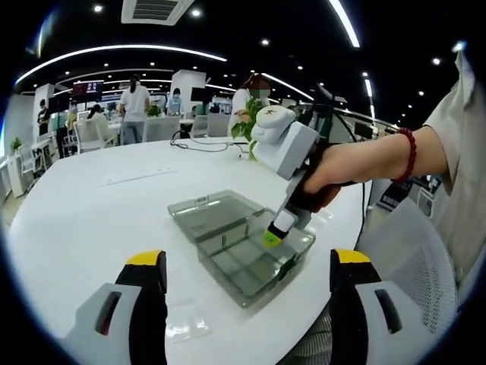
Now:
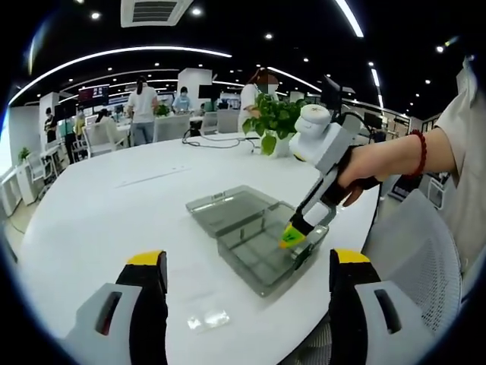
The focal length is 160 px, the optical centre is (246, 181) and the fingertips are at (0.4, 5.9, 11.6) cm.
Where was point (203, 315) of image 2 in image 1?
[181, 323]
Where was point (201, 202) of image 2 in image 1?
[184, 205]
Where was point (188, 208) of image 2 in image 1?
[170, 211]
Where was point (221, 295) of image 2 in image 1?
[201, 304]
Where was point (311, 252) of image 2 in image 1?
[296, 262]
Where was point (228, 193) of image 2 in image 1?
[212, 197]
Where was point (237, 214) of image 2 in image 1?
[220, 219]
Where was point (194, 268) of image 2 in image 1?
[174, 273]
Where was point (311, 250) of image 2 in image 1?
[296, 260]
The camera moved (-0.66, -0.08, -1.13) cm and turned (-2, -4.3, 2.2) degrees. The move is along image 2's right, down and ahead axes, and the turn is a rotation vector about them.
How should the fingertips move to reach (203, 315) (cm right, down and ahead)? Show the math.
In image 1: (181, 323)
Lens distortion: too large to triangulate
Depth by eye ~ 14.5 cm
Right of the camera ~ -5.5 cm
Down from the camera ~ 17.0 cm
Offset = (right, down, depth) - fingertips = (-5.5, 17.0, 14.5) - (0.4, 5.9, 11.6) = (-5.9, 11.1, 2.9) cm
Would the fingertips close on that exact spot? no
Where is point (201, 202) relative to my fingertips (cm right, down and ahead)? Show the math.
In image 1: (184, 205)
Lens distortion: small
Without the rotation = (184, 205) rotated by (2, 4.3, -2.2) degrees = (199, 201)
Parallax in x = 199 - 201 = -2 px, too small to triangulate
Depth by eye ~ 32.8 cm
Right of the camera ~ -9.5 cm
Down from the camera ~ 4.4 cm
Offset = (right, down, depth) - fingertips = (-9.5, 4.4, 32.8) - (0.4, 5.9, 11.6) = (-9.9, -1.5, 21.2) cm
Would the fingertips close on that exact spot? no
